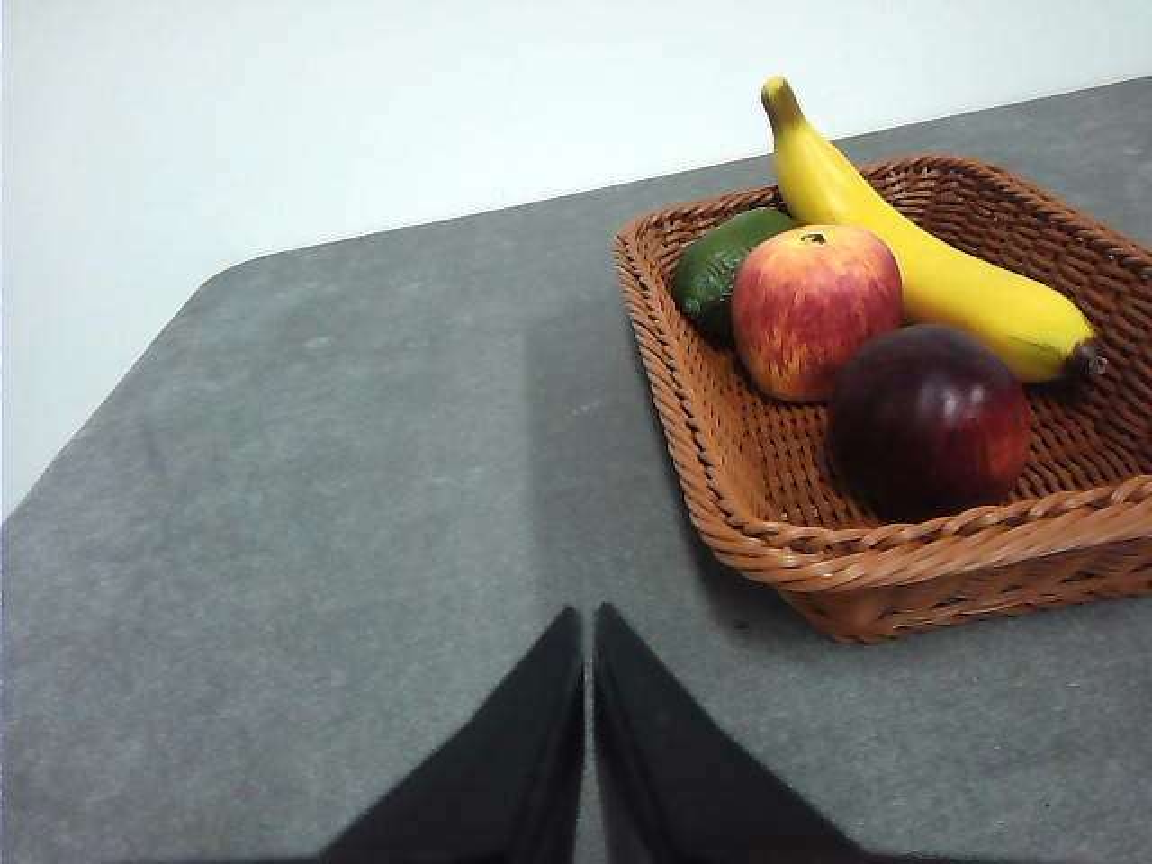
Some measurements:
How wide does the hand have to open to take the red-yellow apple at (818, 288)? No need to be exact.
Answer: 7 centimeters
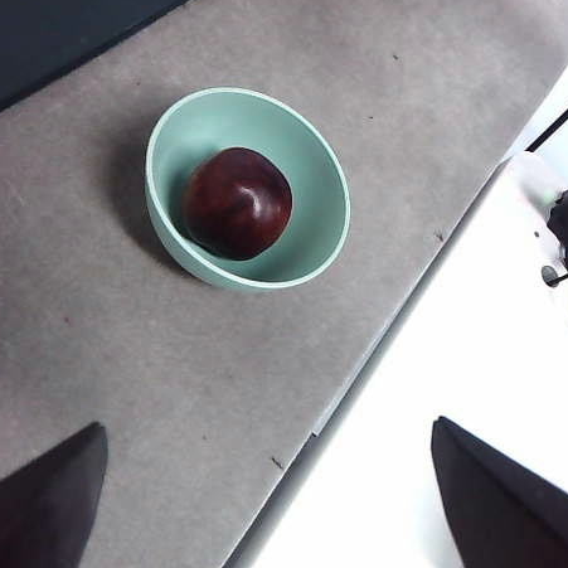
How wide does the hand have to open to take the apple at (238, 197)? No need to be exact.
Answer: 6 centimeters
